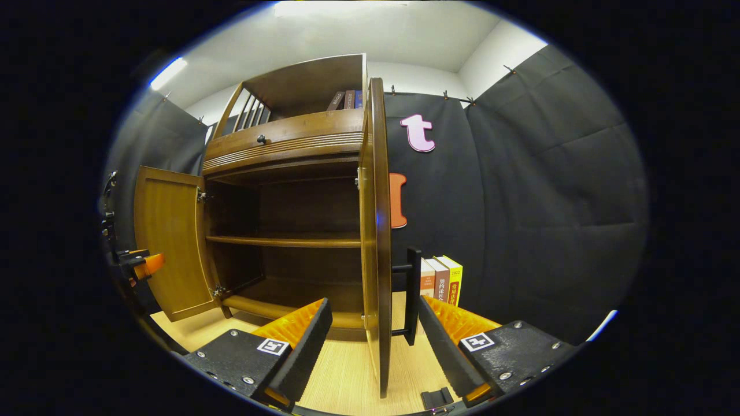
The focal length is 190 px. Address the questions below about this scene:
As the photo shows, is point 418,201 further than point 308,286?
Yes

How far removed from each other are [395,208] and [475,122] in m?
0.88

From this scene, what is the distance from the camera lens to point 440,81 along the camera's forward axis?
1.42 metres

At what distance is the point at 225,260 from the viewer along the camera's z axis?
1.811ft

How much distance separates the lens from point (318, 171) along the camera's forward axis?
58.4 cm

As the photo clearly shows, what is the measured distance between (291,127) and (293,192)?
438mm

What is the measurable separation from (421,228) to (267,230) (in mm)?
807

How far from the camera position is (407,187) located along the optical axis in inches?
39.22

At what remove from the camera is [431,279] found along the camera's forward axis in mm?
474

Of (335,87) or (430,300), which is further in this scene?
(335,87)

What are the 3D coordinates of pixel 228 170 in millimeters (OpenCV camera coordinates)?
(-460, -152, 448)

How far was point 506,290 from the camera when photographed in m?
0.73

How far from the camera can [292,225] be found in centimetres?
81.8

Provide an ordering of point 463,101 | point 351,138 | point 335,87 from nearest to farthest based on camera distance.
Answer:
point 351,138 → point 335,87 → point 463,101

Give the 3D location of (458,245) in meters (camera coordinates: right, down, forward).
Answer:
(0.499, 0.217, 0.954)

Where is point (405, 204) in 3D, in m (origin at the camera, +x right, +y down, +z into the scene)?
(0.188, -0.047, 0.994)

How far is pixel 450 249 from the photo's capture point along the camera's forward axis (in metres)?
0.96

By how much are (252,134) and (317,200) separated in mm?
448

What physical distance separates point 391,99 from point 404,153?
489 millimetres

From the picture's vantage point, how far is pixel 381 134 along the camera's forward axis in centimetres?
13.9

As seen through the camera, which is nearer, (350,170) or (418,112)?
(350,170)

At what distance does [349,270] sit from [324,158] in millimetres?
590

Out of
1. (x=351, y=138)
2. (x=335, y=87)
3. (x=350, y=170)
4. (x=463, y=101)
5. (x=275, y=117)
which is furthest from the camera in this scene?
(x=463, y=101)
